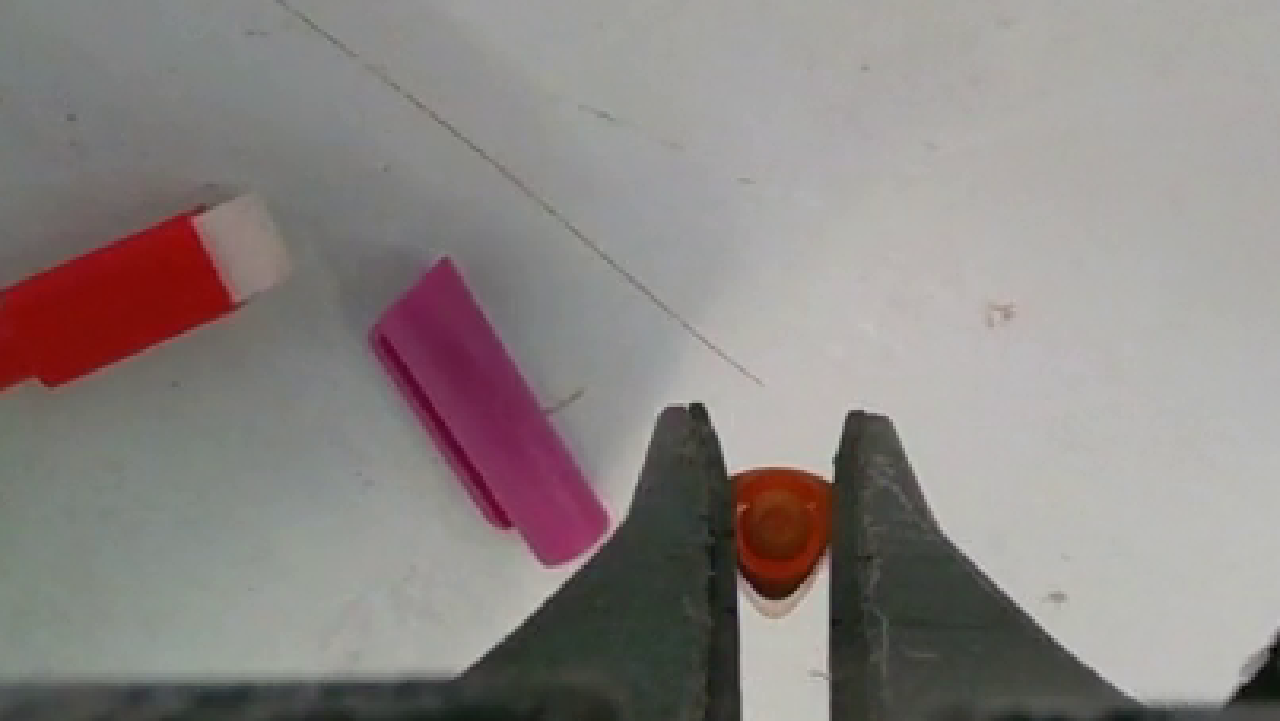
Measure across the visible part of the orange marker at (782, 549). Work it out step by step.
Physical size ≈ 1.3 cm
Edge pixels: (782, 468), (782, 601)
Apparent size = 601 - 468 = 133 px
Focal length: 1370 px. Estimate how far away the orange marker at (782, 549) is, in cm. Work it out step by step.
Depth = focal length * physical size / apparent size = 1370 * 1.3 / 133 = 13.4 cm
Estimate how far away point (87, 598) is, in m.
0.173
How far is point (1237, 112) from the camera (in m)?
0.202
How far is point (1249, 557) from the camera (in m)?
0.213
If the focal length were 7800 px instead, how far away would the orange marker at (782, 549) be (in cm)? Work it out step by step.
Depth = focal length * physical size / apparent size = 7800 * 1.3 / 133 = 76.2 cm
